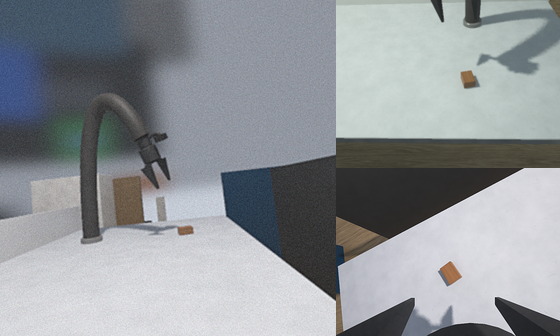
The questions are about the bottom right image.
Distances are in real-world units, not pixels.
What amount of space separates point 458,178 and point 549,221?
0.537m

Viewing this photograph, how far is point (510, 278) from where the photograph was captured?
326 mm

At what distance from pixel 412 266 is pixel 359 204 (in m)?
0.481

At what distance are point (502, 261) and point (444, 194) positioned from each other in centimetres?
59.7

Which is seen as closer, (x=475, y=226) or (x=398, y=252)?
(x=475, y=226)

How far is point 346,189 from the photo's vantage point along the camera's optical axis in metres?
0.518

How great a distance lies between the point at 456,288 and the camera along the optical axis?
1.174ft

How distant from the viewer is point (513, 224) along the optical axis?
35.4 centimetres

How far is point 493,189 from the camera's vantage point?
0.394 m

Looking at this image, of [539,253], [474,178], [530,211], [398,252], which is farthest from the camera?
[474,178]

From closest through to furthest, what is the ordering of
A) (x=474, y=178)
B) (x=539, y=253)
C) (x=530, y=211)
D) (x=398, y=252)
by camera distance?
(x=539, y=253)
(x=530, y=211)
(x=398, y=252)
(x=474, y=178)

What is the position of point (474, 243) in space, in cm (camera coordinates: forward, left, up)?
(37.2, -8.5, 2.6)

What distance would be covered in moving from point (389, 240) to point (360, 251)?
126.2 cm

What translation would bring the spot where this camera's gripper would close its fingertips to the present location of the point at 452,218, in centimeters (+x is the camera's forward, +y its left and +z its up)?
(25.5, -0.6, 18.1)

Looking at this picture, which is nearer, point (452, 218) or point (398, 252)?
point (452, 218)

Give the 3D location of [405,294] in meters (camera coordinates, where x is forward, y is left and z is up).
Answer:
(0.398, 0.144, -0.144)

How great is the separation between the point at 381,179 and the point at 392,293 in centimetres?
50.0

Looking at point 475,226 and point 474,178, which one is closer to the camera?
point 475,226

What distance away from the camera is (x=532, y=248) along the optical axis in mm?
326

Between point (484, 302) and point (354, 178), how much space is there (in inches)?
27.01

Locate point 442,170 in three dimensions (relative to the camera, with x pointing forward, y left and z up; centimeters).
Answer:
(60.1, 2.8, 41.6)

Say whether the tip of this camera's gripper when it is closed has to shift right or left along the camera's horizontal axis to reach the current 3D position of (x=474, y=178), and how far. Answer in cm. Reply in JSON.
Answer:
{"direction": "right", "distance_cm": 15.5}

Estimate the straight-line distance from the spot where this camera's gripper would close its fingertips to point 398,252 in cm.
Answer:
35.2

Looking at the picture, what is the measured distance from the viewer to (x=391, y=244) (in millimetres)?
457

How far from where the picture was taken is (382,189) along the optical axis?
1.888ft

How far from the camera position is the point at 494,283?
1.094 ft
